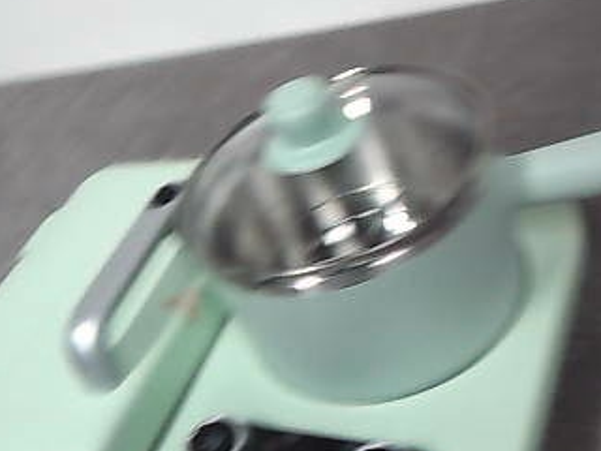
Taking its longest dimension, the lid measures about 5.8in.
